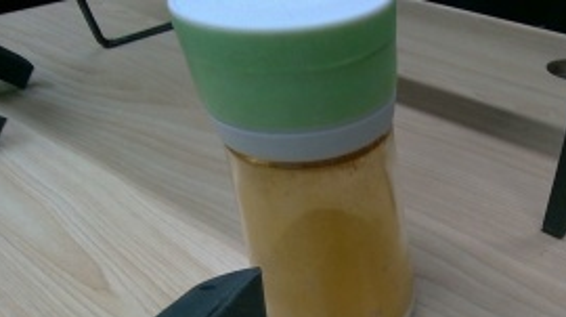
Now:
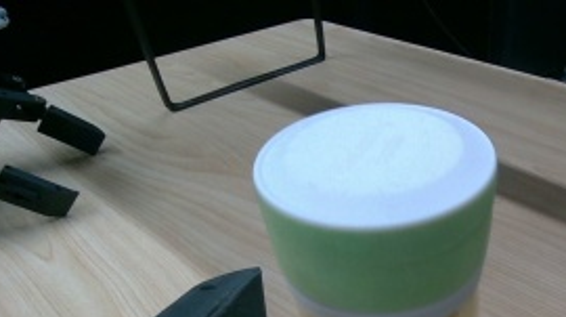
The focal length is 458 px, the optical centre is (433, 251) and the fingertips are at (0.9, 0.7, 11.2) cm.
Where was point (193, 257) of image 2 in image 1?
[136, 177]
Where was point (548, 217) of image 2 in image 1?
[485, 134]
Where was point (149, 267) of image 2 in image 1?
[90, 187]
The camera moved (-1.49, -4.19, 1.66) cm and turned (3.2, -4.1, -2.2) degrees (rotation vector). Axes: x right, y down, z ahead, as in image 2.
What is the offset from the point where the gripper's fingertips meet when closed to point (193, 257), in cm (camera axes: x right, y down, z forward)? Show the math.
Match in image 1: (136, 177)
Lens distortion: small
Corrected for the turn = (136, 177) rotated by (-3.2, 4.1, 2.2) degrees = (185, 195)
Shift in y = 195 - 257 = -62 px
Pixels from centre = 195 - 251 = -56 px
Depth = (focal length * move down - pixels from centre * move ahead) / shift = (458 * (-4.19) - (-56) * 1.66) / (-62) = (-1919.02 - (-92.96)) / (-62) = -1826.06 / (-62) = 29.5 cm
Right of the camera = (x - centre x) * depth / focal length = (193 - 433) * 29.5 / 458 = -15.5 cm
Down from the camera = (y - centre y) * depth / focal length = (257 - 251) * 29.5 / 458 = 0.4 cm
Offset = (right, down, depth) - fingertips = (-15.5, 0.4, 29.5) - (0.9, 0.7, 11.2) = (-16.4, -0.3, 18.3) cm
Would closing now pinch that exact spot? no
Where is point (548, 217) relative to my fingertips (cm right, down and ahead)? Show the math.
Match in image 1: (485, 134)
Lens distortion: small
Corrected for the turn = (485, 134) rotated by (-3.2, 4.1, 2.2) degrees = (522, 162)
Shift in y = 162 - 217 = -55 px
Pixels from centre = 162 - 251 = -89 px
Depth = (focal length * move down - pixels from centre * move ahead) / shift = (458 * (-4.19) - (-89) * 1.66) / (-55) = (-1919.02 - (-147.74)) / (-55) = -1771.28 / (-55) = 32.2 cm
Right of the camera = (x - centre x) * depth / focal length = (548 - 433) * 32.2 / 458 = 8.1 cm
Down from the camera = (y - centre y) * depth / focal length = (217 - 251) * 32.2 / 458 = -2.4 cm
Offset = (right, down, depth) - fingertips = (8.1, -2.4, 32.2) - (0.9, 0.7, 11.2) = (7.2, -3.1, 21.0) cm
Would closing now pinch that exact spot? no
